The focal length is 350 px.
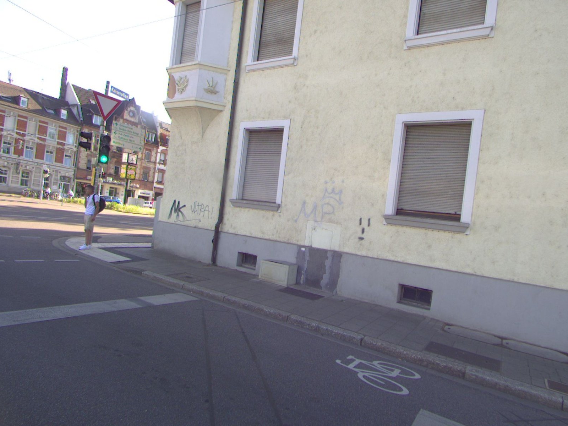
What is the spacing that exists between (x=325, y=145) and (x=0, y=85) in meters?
61.8

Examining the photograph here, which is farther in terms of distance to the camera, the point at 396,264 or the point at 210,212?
the point at 210,212

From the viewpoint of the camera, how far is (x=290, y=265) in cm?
754

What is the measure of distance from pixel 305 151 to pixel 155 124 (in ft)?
227

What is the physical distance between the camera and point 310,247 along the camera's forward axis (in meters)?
7.63

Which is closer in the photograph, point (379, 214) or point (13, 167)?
point (379, 214)

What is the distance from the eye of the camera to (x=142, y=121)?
224 feet

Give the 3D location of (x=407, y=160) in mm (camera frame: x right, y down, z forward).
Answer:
(2414, -975, 6760)

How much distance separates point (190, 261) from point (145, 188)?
2428 inches

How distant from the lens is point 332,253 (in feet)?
23.9

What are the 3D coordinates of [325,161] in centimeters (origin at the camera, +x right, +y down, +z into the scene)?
(89, -107, 759)

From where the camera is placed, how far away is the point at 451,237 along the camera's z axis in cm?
606

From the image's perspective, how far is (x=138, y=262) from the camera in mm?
8650

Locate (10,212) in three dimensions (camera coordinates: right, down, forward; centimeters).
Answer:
(-1356, -1, 1811)

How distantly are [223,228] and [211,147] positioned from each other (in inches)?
85.3

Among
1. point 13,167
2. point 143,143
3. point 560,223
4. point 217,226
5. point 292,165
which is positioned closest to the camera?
point 560,223

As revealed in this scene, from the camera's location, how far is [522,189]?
18.2 ft

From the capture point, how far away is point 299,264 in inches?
302

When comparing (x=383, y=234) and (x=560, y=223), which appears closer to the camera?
(x=560, y=223)

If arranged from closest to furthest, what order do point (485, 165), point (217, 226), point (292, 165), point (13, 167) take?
point (485, 165) < point (292, 165) < point (217, 226) < point (13, 167)

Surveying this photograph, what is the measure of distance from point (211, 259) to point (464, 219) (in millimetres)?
6085

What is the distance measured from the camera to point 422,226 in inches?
248

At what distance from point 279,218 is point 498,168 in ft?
14.7
